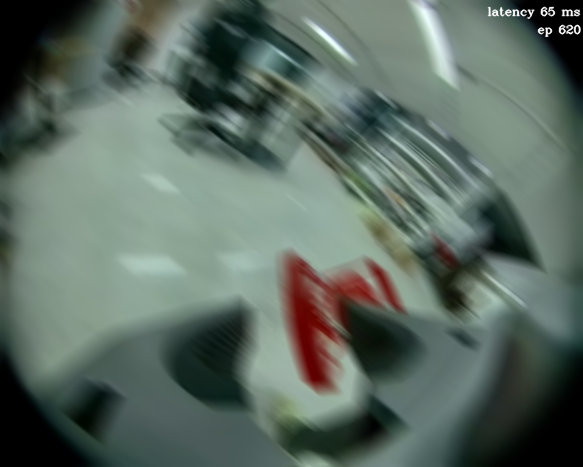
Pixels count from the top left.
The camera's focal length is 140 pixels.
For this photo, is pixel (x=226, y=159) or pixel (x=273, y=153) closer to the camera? pixel (x=226, y=159)
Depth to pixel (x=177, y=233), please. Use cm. roughly 49.6 centimeters
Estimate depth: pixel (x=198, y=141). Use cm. roughly 92.3 centimeters
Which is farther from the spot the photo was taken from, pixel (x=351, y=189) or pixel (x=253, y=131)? pixel (x=351, y=189)
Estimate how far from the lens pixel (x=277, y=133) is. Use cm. roughly 251.3 centimeters
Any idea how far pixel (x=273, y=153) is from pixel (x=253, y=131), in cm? roughly 57.0 centimeters
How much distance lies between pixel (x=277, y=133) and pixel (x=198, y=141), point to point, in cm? roughly 212.1 centimeters
